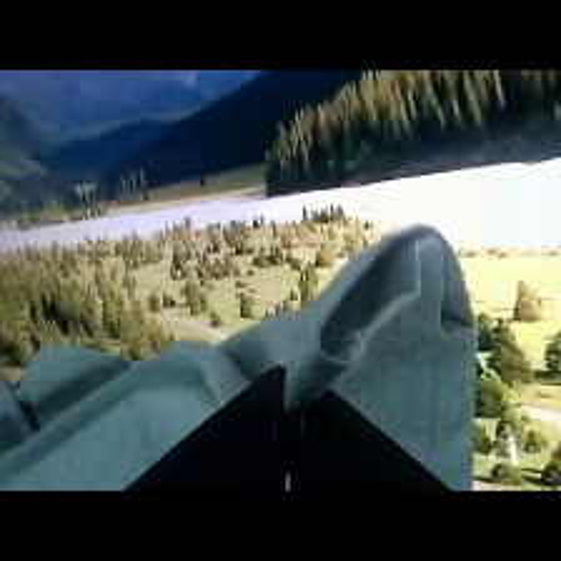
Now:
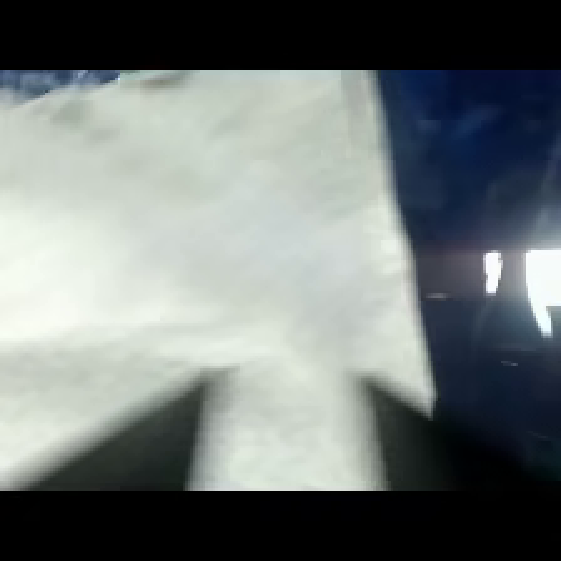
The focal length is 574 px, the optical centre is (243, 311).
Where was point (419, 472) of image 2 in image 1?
on the gripper
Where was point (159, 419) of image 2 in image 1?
on the gripper
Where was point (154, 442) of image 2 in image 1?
on the gripper
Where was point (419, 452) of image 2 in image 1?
on the gripper
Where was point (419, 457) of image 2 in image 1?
on the gripper
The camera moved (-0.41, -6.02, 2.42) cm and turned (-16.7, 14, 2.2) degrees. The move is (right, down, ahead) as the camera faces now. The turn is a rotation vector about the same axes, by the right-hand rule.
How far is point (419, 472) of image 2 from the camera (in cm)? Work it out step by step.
Same point in image 1: it moves with the camera, so can't triangulate
Depth by eye ≈ 11.9 cm
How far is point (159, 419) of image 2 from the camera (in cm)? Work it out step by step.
Same point in image 1: it moves with the camera, so can't triangulate
Depth by eye ≈ 13.4 cm
